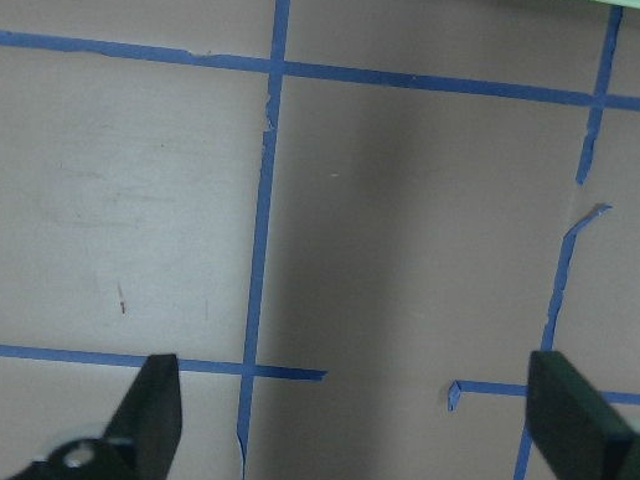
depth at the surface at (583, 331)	0.473 m
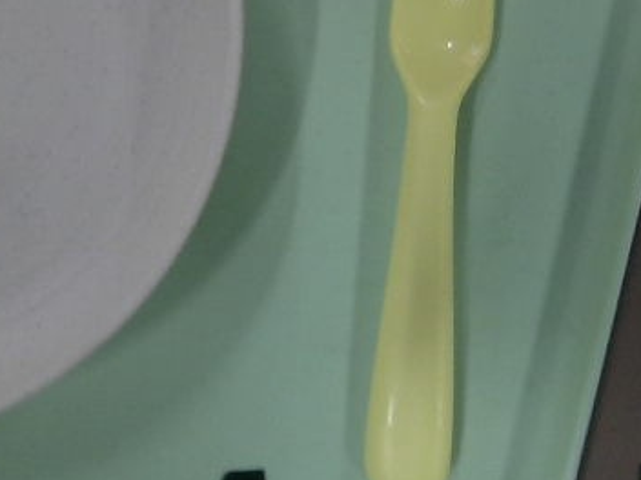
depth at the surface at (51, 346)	0.214 m
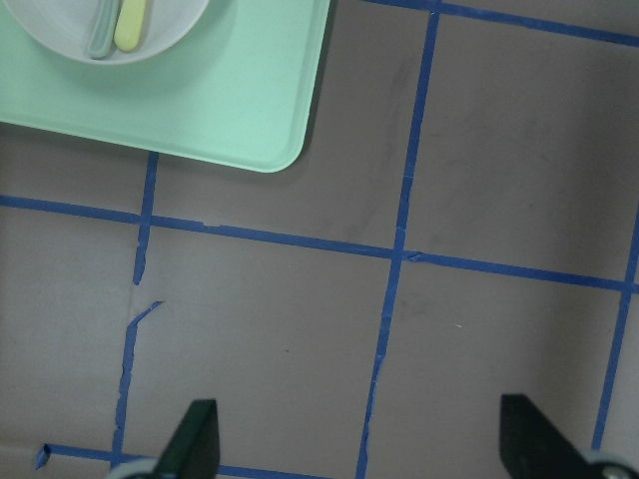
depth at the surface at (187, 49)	0.429 m
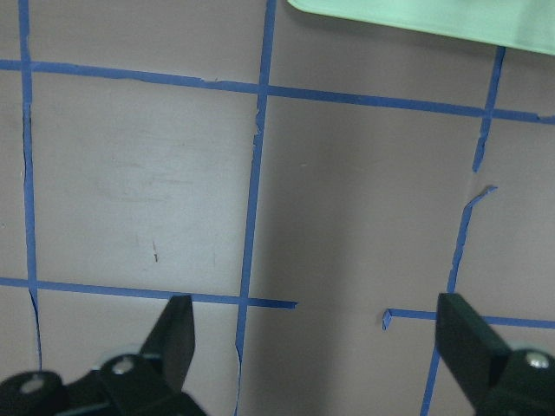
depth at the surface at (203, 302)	0.466 m
